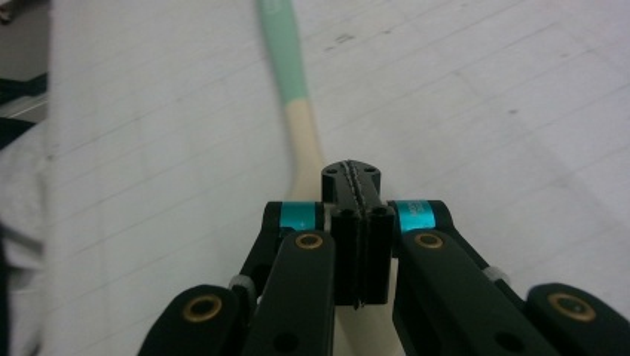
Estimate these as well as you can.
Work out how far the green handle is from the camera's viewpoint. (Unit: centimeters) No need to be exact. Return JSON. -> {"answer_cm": 16}
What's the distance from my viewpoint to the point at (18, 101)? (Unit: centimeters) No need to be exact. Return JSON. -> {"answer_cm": 133}
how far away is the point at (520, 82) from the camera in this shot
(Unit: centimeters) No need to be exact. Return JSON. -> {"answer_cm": 13}
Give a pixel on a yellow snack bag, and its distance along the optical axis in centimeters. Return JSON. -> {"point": null, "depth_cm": null}
